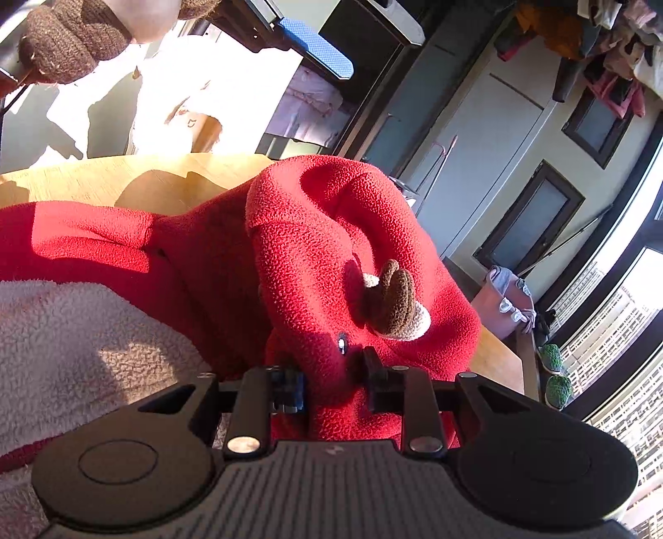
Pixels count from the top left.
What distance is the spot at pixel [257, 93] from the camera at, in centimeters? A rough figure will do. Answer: It's 74 cm away.
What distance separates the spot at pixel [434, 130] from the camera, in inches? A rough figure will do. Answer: Around 87 in.
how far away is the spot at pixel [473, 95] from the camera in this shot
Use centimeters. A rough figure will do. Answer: Depth: 196 cm.
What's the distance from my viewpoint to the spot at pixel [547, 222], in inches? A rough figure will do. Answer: Looks like 78 in.
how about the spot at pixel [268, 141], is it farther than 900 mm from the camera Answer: yes
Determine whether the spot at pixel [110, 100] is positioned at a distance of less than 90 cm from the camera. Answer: yes
